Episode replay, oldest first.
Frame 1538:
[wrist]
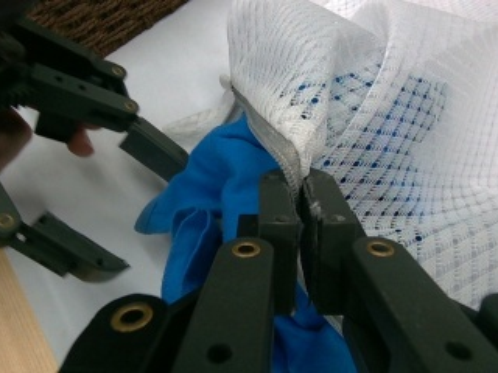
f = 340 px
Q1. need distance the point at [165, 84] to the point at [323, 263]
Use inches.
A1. I'd say 9.6 inches.

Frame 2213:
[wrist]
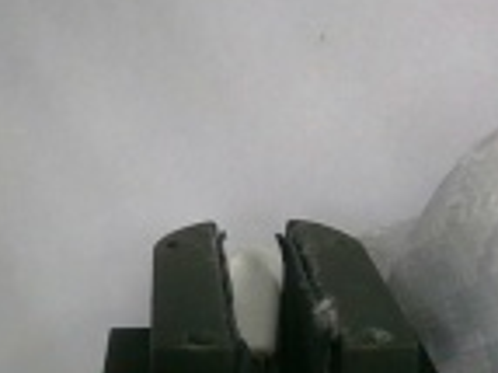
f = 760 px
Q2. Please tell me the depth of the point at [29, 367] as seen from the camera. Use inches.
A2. It's roughly 4.4 inches from the lens.

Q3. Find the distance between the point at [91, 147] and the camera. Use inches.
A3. Approximately 5.0 inches.

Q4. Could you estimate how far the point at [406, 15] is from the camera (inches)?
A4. The point at [406, 15] sits about 5.4 inches away.

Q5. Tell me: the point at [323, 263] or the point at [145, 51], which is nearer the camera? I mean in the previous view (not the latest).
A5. The point at [323, 263] is nearer the lens.

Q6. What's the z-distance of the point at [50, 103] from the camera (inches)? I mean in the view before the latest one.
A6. Estimated at 6.6 inches.

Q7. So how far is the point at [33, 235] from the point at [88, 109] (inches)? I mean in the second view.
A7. Estimated: 1.0 inches.

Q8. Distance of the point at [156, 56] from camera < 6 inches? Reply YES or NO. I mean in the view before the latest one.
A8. NO.

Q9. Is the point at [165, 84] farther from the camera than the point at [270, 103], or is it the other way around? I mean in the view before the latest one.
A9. That would be the point at [165, 84].

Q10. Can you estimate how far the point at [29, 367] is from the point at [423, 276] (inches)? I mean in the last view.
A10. Looks like 2.3 inches.

